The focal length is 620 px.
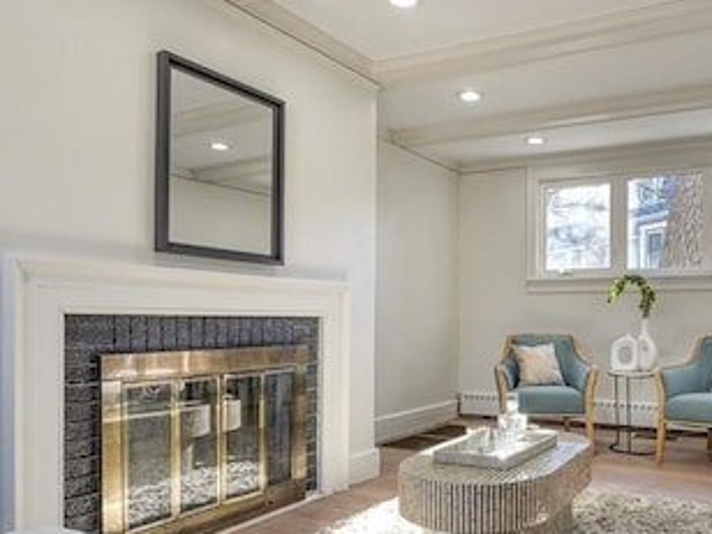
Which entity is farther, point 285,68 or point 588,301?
point 588,301

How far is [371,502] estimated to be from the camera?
3.25 meters

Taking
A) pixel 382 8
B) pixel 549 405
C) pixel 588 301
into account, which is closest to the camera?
pixel 382 8

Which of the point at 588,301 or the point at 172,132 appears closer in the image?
the point at 172,132

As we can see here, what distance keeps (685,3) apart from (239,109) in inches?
86.6

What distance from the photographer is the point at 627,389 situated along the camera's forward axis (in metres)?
4.64

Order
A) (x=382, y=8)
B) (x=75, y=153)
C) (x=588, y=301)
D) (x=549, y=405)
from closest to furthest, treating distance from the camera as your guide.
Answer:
(x=75, y=153) → (x=382, y=8) → (x=549, y=405) → (x=588, y=301)

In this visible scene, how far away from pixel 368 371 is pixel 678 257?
2828mm

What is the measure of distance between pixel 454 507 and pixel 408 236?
3.45 m

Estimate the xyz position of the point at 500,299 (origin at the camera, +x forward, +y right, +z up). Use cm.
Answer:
(570, 138, -31)

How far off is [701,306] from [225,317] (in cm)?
367

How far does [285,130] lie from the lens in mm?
3450

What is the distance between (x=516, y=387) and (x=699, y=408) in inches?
52.4

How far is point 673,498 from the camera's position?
2973 millimetres

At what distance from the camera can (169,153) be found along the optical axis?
9.57ft

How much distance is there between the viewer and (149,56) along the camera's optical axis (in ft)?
9.58

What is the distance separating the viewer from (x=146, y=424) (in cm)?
277

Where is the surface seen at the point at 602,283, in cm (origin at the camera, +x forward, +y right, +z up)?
(510, 215, -14)

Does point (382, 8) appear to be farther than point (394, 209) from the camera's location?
No

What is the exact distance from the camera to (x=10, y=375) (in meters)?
2.37

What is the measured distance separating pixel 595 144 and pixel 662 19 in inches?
84.8

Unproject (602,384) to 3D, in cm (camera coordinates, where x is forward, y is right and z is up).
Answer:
(507, 216, -103)

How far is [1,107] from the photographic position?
2.48 m
